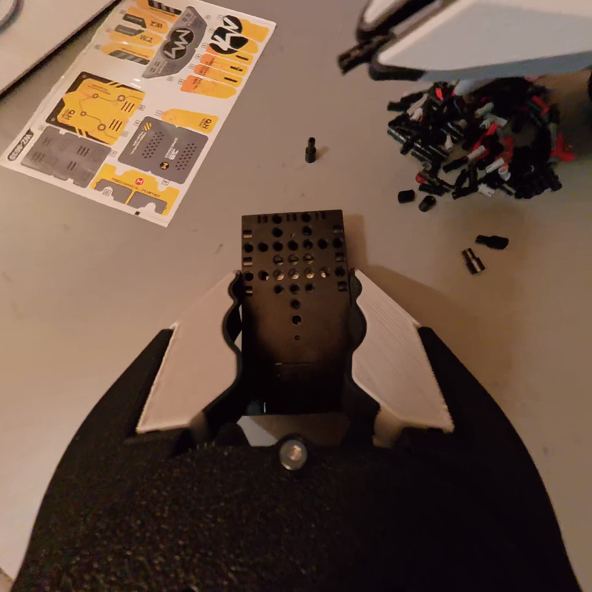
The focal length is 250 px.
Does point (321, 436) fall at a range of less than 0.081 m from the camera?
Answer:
No
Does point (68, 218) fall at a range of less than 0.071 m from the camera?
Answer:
No
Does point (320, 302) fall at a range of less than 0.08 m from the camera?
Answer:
No
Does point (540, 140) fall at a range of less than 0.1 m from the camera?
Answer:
No
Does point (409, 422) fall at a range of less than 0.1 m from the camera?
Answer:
Yes
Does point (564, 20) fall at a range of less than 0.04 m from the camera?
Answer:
No
